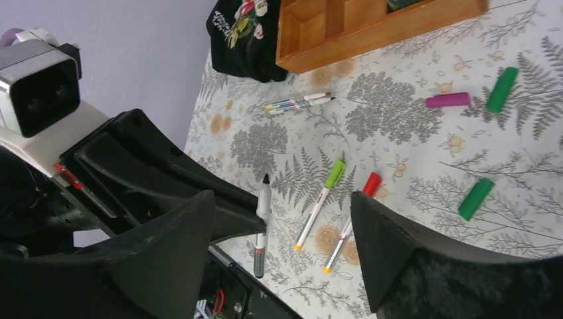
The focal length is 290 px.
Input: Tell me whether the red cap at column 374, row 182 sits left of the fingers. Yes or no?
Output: No
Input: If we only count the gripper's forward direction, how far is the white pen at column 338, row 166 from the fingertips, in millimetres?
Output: 154
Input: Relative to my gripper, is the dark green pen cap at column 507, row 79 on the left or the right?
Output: right
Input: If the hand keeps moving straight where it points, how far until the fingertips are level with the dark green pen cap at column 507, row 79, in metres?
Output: 0.14
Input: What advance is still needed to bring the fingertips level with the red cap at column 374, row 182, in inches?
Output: 5
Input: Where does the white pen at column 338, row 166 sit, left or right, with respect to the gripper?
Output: right
